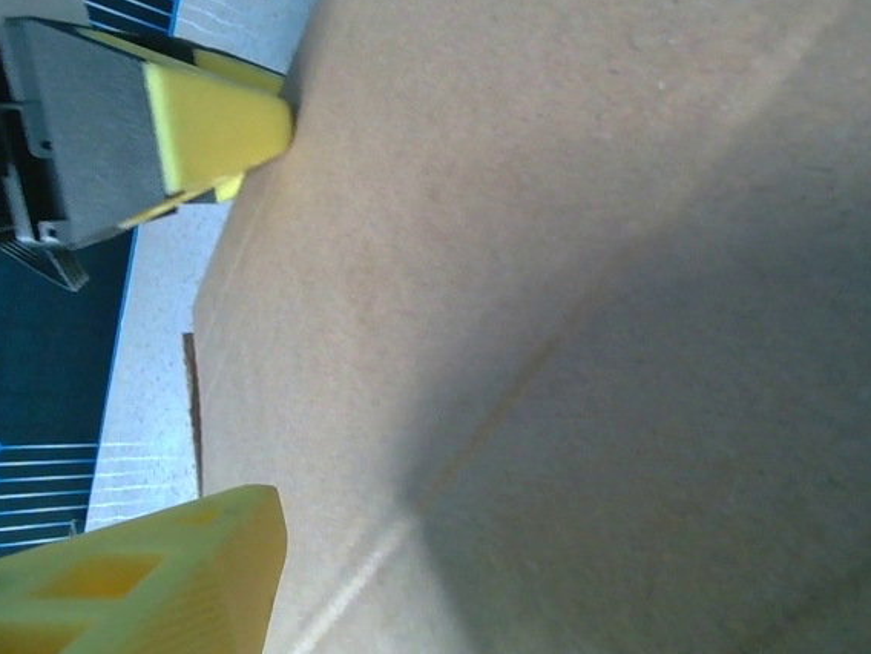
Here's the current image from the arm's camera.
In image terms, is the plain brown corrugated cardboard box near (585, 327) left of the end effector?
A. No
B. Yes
A.
